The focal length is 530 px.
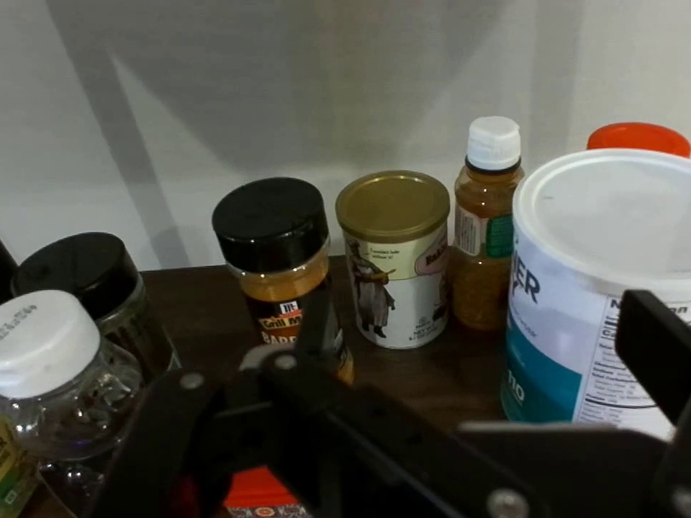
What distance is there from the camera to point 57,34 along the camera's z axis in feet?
1.488

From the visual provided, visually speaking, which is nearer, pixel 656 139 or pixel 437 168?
pixel 656 139

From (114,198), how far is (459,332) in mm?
383

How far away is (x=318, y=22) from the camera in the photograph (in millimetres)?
438

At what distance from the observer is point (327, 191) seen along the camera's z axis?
0.541 meters

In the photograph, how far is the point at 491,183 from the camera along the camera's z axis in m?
0.299

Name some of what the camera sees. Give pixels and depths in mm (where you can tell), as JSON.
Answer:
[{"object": "can", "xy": [395, 266], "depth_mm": 312}, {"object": "red-lidded box", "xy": [263, 489], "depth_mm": 213}, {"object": "red lid", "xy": [640, 137], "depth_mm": 284}, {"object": "clear bottle", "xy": [73, 421]}, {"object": "tub", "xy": [553, 316], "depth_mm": 224}]

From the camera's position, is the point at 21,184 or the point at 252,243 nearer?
the point at 252,243

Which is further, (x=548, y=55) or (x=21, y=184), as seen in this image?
(x=21, y=184)

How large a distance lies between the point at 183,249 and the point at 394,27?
12.79 inches

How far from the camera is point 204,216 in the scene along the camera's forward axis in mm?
566

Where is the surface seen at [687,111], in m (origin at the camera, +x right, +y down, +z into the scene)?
(0.319, -0.137, 0.471)

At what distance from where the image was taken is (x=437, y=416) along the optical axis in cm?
31.8

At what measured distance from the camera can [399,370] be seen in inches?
13.70

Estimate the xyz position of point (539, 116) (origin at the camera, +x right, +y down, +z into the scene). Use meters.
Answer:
(0.181, -0.133, 0.481)

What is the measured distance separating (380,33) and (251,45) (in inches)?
4.29

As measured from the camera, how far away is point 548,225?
0.733 feet

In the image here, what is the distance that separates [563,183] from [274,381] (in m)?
0.193
